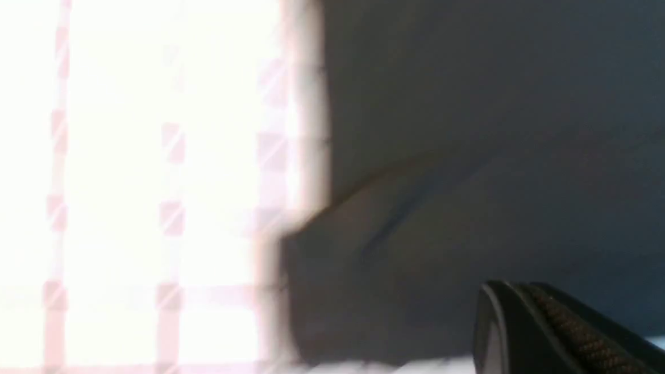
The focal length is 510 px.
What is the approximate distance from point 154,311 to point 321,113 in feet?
0.429

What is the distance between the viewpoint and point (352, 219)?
0.280 meters

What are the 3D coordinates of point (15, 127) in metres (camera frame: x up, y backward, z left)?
(0.026, -0.226, 0.140)

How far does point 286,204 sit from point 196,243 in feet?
0.160

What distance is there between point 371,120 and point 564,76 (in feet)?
0.409

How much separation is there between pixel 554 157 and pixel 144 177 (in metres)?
0.231

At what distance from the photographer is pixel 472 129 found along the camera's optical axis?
0.307 meters

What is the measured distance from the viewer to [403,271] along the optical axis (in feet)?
0.945

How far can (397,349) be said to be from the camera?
11.28 inches

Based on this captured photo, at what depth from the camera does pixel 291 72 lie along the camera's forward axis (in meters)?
0.273

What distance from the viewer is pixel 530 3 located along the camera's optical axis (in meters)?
0.310

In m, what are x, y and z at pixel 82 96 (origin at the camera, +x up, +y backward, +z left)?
(0.042, -0.237, 0.115)

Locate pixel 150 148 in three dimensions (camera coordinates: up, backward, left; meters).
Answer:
(0.019, -0.246, 0.087)

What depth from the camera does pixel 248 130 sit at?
0.861 ft

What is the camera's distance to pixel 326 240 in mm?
274

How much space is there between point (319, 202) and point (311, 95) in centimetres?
5.8

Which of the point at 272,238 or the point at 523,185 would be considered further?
the point at 523,185

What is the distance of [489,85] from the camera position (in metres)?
0.312

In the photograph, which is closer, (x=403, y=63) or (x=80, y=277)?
(x=80, y=277)

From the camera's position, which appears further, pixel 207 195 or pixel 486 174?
pixel 486 174

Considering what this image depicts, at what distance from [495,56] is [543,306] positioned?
0.794 ft
